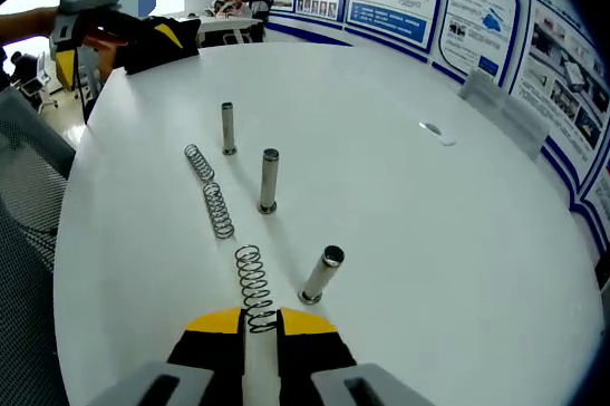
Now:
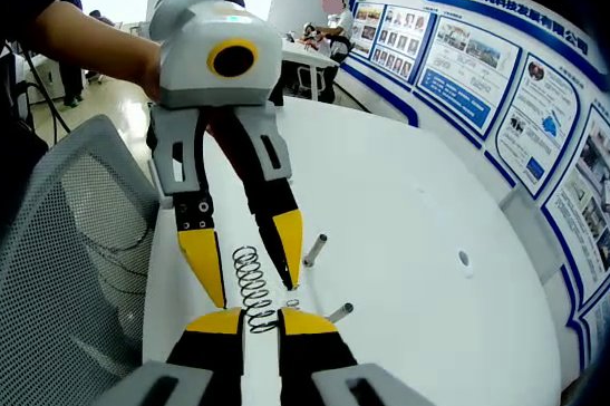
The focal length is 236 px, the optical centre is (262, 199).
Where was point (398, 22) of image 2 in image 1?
out of view
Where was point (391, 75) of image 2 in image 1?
[319, 19]
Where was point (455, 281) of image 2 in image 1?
[434, 149]
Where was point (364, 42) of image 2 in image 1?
out of view
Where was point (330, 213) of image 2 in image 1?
[255, 110]
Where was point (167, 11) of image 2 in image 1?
moved
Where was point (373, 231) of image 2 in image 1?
[311, 115]
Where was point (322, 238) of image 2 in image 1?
[230, 107]
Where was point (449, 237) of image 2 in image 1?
[410, 114]
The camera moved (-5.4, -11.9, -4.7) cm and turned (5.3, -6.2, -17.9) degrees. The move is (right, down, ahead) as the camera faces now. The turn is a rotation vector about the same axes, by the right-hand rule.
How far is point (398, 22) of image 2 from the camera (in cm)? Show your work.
Match in image 1: out of view, so can't triangulate
Estimated depth ≈ 219.4 cm
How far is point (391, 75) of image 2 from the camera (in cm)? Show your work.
Match in image 1: (319, 19)
Lens distortion: too large to triangulate
Estimated depth ≈ 261.6 cm
